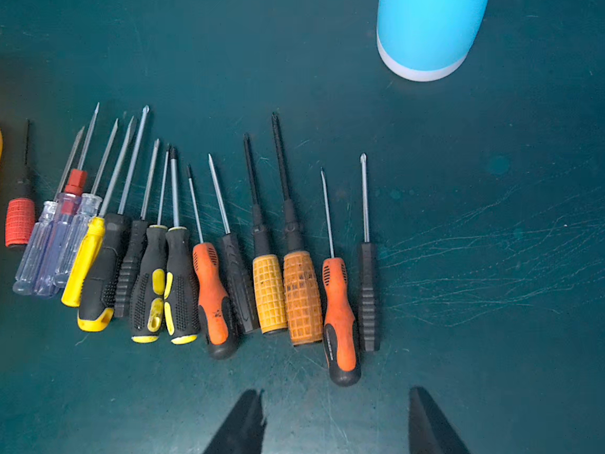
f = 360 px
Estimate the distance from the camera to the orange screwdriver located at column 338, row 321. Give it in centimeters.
about 26.0 cm
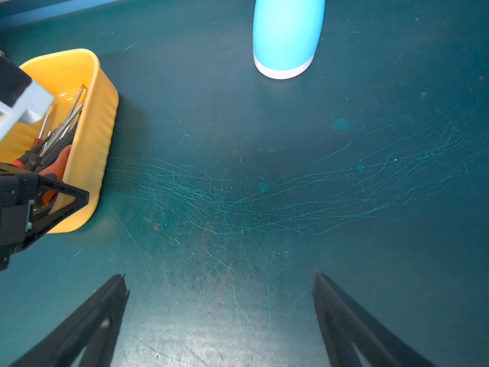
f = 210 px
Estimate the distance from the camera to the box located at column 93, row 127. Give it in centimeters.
about 27.1 cm
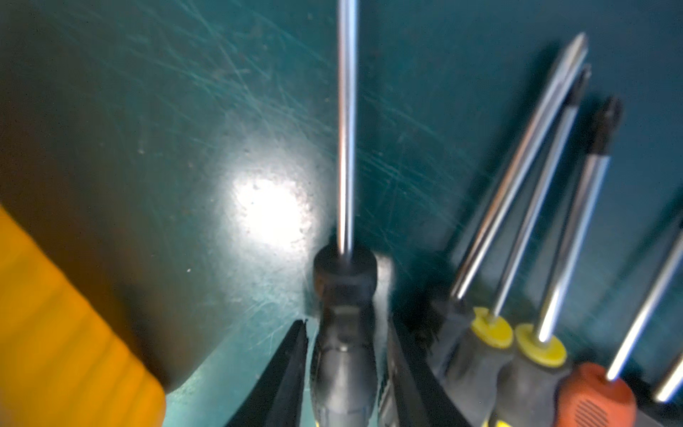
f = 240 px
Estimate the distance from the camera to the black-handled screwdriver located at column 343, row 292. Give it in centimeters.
about 7.4 cm
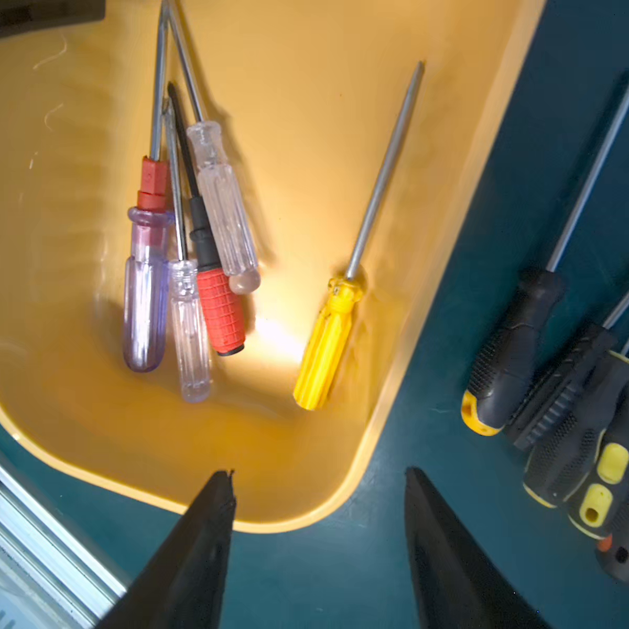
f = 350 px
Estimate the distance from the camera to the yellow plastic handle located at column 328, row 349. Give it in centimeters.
about 18.4 cm
